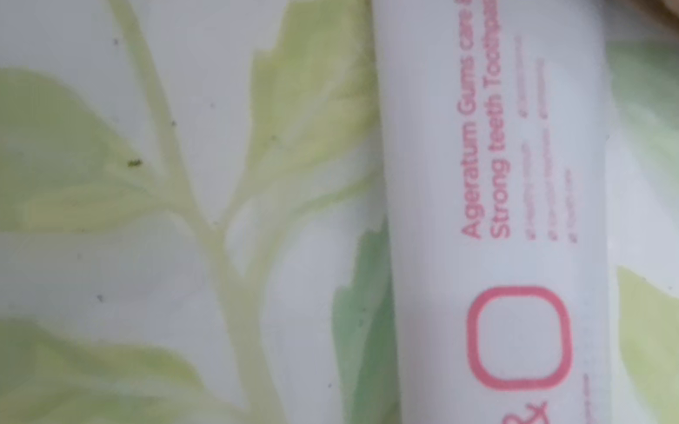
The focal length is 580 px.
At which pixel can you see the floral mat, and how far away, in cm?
[18, 142], 12.1 cm

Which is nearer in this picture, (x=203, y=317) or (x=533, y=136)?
(x=533, y=136)

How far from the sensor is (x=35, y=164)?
0.393ft

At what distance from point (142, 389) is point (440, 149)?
0.062m

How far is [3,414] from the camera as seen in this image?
112mm

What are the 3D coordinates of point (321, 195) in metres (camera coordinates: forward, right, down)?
(0.111, -0.002, -0.002)

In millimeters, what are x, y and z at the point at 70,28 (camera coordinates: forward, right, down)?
(124, -43, -29)

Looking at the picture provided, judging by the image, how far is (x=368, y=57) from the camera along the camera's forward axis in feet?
0.372

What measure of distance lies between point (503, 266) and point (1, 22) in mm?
96

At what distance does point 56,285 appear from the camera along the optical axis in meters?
0.115

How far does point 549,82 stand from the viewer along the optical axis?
0.089m

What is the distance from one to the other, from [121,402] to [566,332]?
0.242 ft

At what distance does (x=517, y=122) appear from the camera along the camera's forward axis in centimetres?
8.7

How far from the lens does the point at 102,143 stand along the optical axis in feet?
0.390

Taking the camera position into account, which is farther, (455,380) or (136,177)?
(136,177)

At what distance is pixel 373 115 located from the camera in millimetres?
111

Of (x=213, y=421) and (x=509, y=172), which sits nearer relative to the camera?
(x=509, y=172)

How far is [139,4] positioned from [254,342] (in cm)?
6.0
